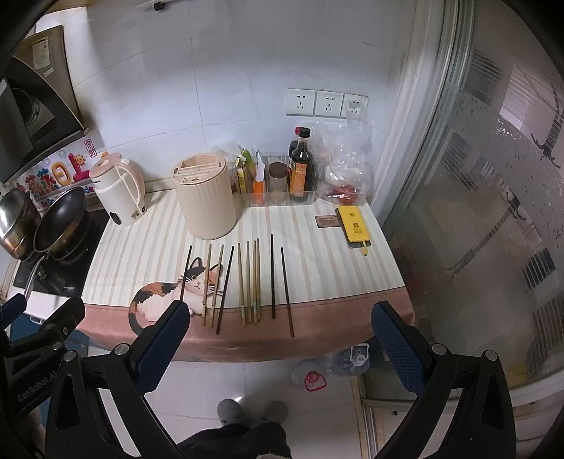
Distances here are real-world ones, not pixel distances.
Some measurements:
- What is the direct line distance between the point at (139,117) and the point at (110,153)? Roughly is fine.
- The vector from the point at (139,117) to the point at (110,153) has a length of 0.19 m.
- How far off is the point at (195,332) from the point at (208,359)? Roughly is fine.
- distance from the point at (208,359) to the point at (195,332) is roughly 0.12 m
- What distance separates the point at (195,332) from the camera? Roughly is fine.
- The camera is separated from the point at (195,332) by 0.42 m.
